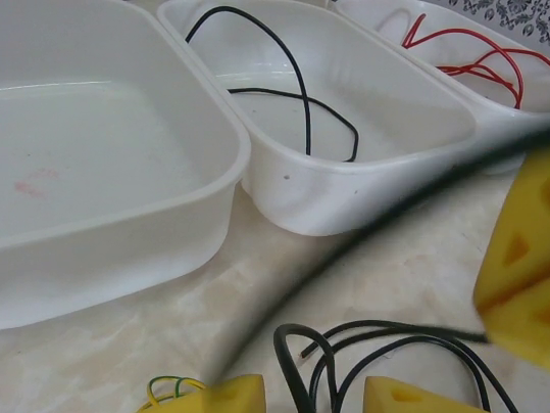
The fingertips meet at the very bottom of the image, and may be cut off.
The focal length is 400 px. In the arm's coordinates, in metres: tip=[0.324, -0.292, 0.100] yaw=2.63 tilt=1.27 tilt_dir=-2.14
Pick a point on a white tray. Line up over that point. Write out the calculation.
White tray: pixel (119, 152)
Where the gripper would land: below the picture
Error right in the picture ≈ -0.120 m
Error up in the picture ≈ 0.193 m
Picture right, in the arm's axes = (cos(yaw), sin(yaw)) = (cos(2.63), sin(2.63)) = (-0.872, 0.490)
Picture up, in the arm's axes = (-sin(yaw), cos(yaw)) = (-0.490, -0.872)
Move = error right × picture right + error up × picture up = -0.120 × (-0.872, 0.490) + 0.193 × (-0.490, -0.872) = (0.010, -0.227) m
Target = tip + move = (0.324, -0.292) + (0.010, -0.227) = (0.334, -0.519) m
Distance to move = √(0.010² + (-0.227)²) = 0.227 m
Lined up to begin with (within 0.02 m)? 0.227 ≥ 0.02, so no
